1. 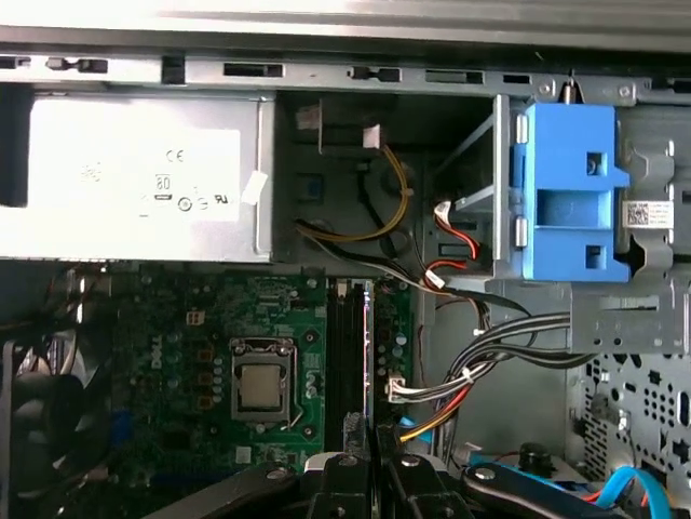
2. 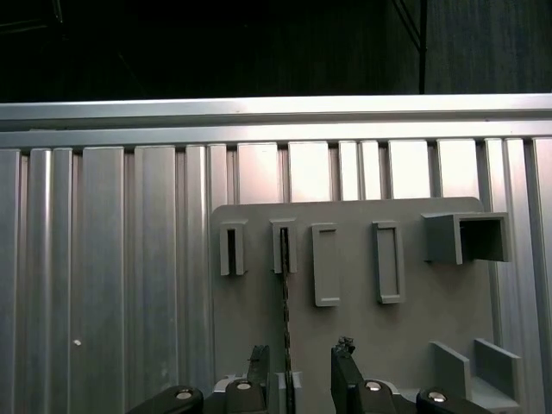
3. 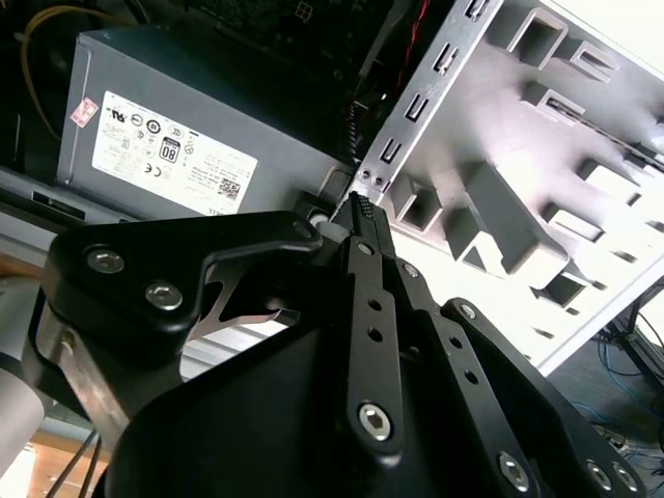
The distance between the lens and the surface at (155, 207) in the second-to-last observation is 259 mm.
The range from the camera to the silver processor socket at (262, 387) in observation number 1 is 335 mm.
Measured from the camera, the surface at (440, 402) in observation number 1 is 299 mm away.
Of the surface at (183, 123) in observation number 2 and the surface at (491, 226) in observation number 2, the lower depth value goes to the surface at (491, 226) in observation number 2.
